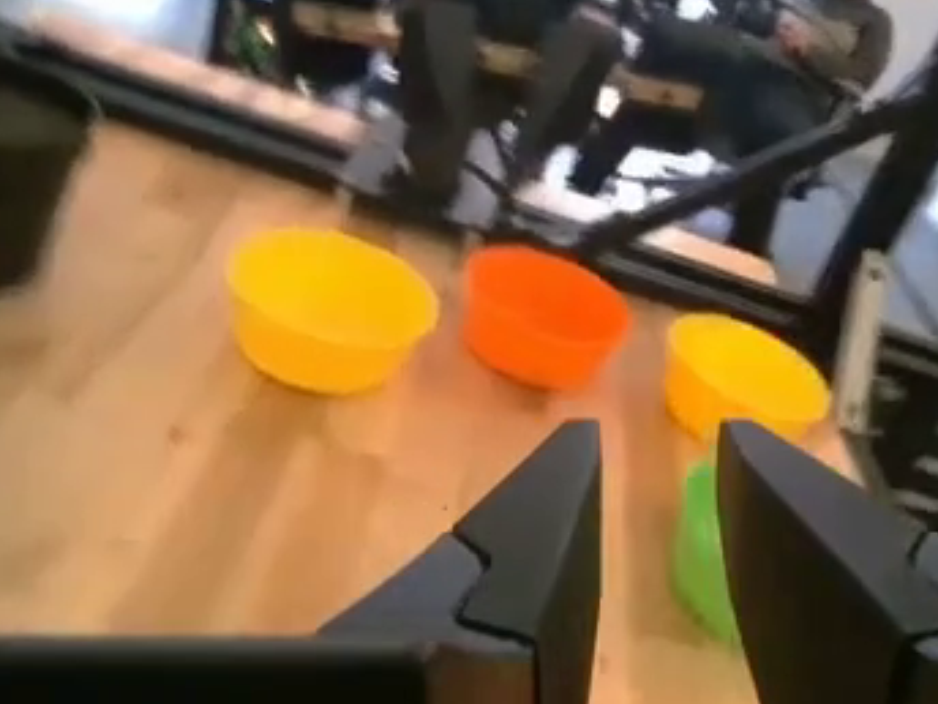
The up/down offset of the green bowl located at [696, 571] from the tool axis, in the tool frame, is 22 cm down.
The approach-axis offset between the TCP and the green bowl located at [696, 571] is 28 cm.
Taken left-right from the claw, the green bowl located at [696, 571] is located 5 cm to the right.
